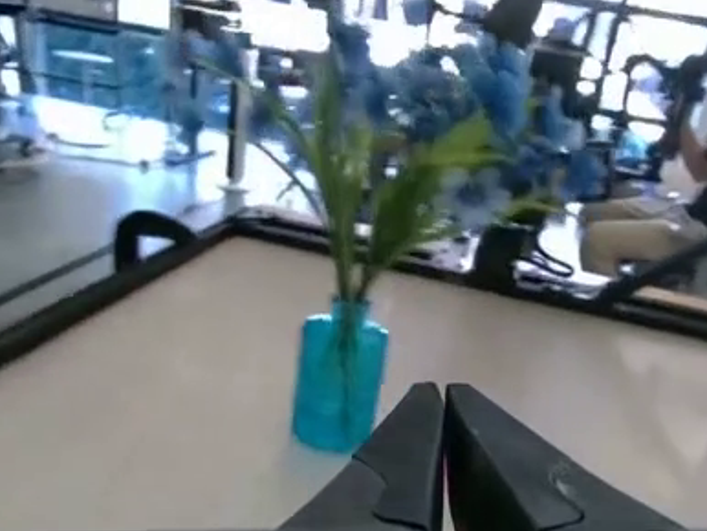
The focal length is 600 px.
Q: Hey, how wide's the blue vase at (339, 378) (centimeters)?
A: 6.1 centimetres.
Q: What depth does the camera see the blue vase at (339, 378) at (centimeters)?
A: 42.0 centimetres.
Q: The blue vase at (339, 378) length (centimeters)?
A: 10.9 centimetres.
